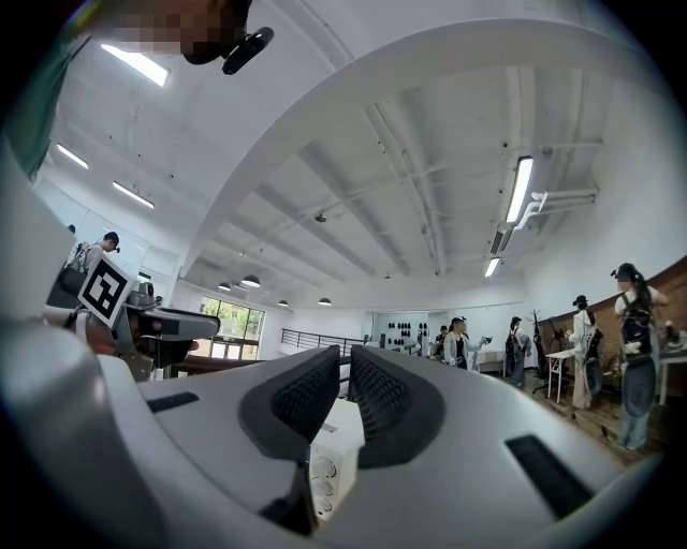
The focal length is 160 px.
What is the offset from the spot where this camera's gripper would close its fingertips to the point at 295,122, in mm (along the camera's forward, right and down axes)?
(547, -260, -821)

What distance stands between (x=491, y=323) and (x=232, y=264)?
10.39 m

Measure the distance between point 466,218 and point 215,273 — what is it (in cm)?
965.0

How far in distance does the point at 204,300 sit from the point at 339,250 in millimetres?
6850

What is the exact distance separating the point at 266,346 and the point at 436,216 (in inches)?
336.69

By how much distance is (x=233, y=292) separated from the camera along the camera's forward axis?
7016 millimetres

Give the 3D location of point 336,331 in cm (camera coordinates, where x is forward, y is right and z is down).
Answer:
(683.6, -45.6, 274.1)

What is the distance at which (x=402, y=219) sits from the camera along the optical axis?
3.45 m

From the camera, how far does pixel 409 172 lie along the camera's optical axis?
6.631 feet

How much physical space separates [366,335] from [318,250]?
12.885ft

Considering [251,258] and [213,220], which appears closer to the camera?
[213,220]

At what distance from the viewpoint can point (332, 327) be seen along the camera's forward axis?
6994 millimetres

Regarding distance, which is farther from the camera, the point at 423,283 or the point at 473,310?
the point at 423,283

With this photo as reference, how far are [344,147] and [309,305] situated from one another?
22.890 ft

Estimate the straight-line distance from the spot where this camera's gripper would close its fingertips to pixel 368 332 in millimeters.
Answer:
6962

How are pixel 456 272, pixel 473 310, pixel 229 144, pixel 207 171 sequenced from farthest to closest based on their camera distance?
pixel 456 272 → pixel 473 310 → pixel 207 171 → pixel 229 144

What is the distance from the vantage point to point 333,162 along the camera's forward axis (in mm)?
2335

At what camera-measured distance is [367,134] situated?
71.60 inches

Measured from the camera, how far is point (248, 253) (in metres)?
5.55

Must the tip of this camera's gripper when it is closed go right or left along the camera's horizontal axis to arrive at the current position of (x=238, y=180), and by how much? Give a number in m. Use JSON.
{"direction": "left", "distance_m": 0.806}

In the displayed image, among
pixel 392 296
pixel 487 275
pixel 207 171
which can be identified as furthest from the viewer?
pixel 392 296

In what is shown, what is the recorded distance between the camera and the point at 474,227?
3.07 m

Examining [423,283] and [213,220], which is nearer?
[213,220]

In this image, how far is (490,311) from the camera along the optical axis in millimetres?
4222

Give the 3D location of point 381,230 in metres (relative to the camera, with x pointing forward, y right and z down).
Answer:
(3.921, 0.862, -0.985)

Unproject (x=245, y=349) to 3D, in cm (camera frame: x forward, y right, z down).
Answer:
(702.1, -520.1, 407.9)

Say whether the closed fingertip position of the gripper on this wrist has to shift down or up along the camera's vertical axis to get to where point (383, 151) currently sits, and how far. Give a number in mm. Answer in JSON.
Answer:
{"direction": "up", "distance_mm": 1588}
